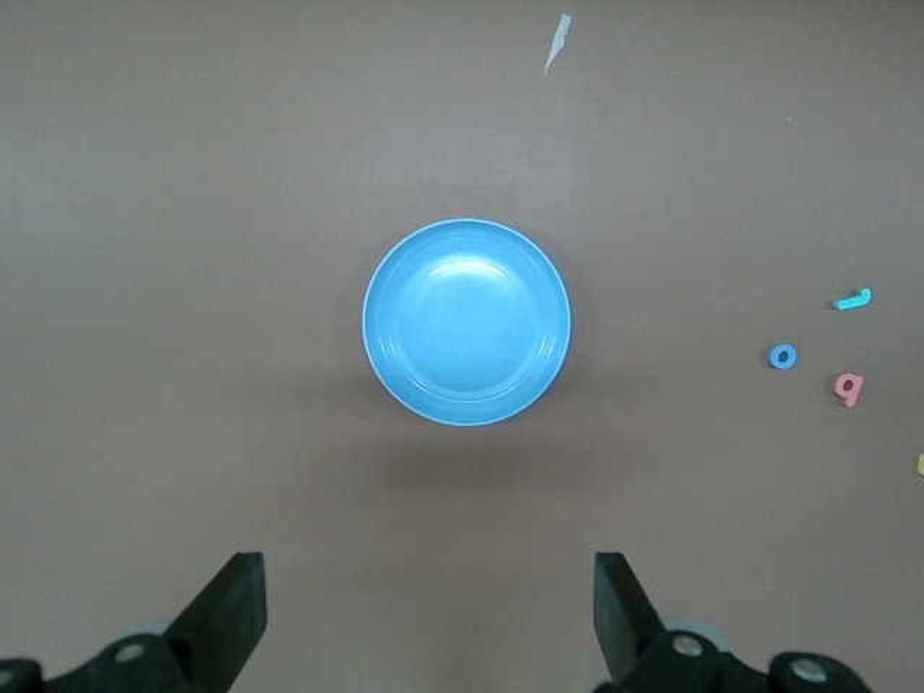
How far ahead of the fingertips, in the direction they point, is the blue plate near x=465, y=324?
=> approximately 15.4in
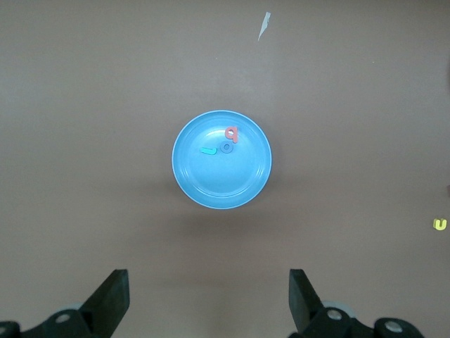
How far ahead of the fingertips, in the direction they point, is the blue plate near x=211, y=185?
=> approximately 15.9in
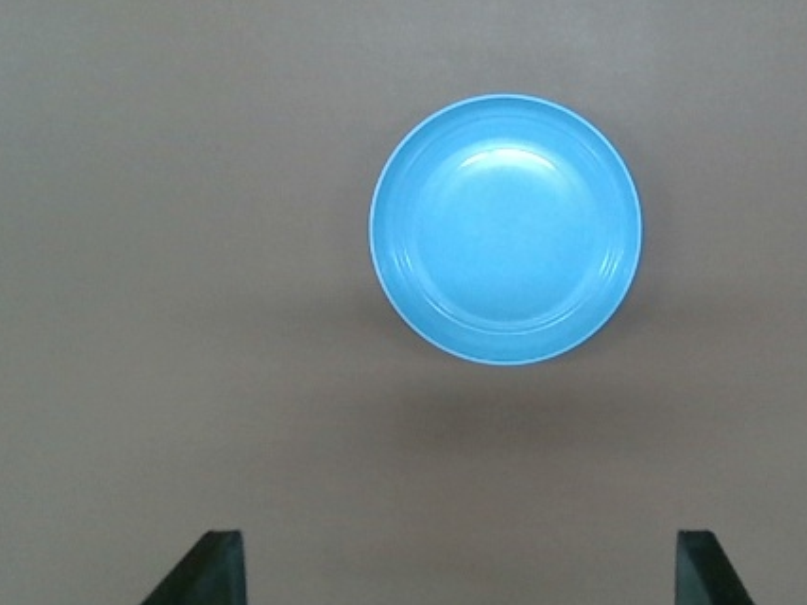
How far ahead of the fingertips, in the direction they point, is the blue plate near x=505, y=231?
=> approximately 15.4in
